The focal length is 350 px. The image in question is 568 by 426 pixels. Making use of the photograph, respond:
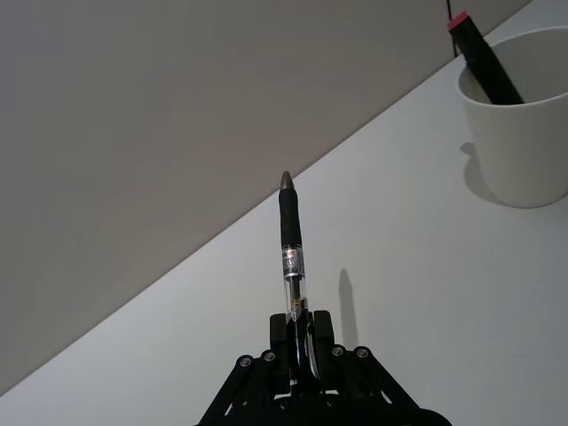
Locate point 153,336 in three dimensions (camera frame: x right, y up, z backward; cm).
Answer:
(-13.3, -13.0, -35.0)

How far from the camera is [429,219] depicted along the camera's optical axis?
315 millimetres

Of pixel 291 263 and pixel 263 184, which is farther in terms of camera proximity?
pixel 263 184

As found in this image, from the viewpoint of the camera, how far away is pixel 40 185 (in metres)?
0.337

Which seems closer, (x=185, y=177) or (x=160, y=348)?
(x=160, y=348)

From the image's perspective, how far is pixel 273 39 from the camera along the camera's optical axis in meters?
0.365

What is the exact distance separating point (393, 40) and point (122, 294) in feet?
1.498

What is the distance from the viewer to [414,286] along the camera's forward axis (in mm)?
278

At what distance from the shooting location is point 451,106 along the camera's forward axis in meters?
0.399

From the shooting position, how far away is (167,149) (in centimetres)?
37.5

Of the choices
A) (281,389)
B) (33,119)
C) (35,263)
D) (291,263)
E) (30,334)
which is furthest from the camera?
(30,334)

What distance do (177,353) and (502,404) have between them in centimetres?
25.9

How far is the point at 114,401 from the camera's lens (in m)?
0.315

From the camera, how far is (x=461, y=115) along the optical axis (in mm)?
383

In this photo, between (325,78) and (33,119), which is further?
(325,78)

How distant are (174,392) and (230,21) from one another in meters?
0.346

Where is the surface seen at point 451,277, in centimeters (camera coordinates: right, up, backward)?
(12.9, -5.4, -27.0)

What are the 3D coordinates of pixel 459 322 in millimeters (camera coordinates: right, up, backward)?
(123, -81, -246)

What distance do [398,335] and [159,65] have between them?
318 mm

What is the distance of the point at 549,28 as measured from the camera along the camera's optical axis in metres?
0.240

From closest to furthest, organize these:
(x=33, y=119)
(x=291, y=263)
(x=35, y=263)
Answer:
(x=291, y=263)
(x=33, y=119)
(x=35, y=263)

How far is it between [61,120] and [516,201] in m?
0.403

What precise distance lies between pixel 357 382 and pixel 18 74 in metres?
0.346
